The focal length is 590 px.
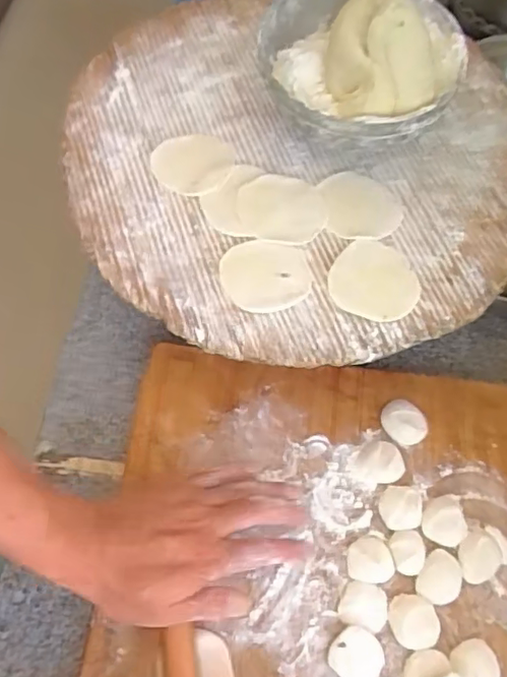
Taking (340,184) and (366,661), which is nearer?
(366,661)

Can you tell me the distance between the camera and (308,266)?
18.92 inches

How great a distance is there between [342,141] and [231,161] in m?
0.105

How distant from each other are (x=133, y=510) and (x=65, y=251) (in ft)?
5.192

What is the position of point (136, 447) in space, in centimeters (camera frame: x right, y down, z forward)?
(-10.2, 9.6, 52.4)

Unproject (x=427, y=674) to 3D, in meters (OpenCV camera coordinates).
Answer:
(0.130, 0.252, 0.437)

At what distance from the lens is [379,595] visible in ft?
1.518

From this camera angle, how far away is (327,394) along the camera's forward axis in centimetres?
53.5

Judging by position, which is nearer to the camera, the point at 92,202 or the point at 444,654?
the point at 444,654

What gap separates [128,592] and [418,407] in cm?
28.5

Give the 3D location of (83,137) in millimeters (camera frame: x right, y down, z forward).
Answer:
(-150, -178, 536)

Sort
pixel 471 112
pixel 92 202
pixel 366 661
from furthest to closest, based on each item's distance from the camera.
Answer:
1. pixel 471 112
2. pixel 92 202
3. pixel 366 661

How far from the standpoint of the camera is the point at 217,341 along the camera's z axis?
0.451 m

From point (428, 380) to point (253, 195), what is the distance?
0.231 m

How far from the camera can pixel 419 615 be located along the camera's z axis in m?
0.452

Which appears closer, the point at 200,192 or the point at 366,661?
the point at 366,661

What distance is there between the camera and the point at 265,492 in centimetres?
45.8

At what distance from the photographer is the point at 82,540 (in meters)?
0.426

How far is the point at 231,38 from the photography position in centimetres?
58.7

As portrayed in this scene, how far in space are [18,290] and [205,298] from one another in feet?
5.376

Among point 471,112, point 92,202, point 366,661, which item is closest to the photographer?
point 366,661

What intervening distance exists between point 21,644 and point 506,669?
376mm

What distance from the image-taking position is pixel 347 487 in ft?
1.646
